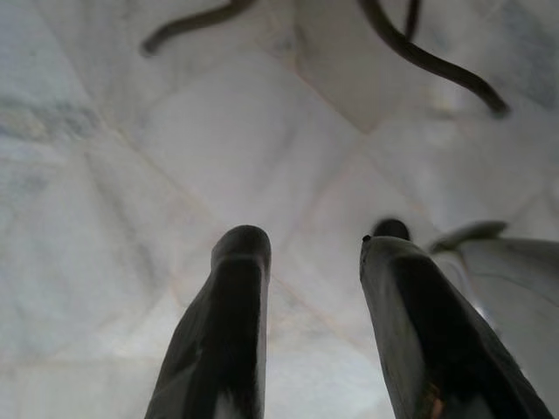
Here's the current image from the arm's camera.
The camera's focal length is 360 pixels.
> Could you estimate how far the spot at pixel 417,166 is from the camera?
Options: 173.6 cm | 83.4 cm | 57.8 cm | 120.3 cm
57.8 cm
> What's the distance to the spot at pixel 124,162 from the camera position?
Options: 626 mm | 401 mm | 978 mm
626 mm
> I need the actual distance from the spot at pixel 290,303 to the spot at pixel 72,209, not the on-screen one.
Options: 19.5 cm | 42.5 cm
42.5 cm
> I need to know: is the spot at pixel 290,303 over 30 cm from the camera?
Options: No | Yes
Yes
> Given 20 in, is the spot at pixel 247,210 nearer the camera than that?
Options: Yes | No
No
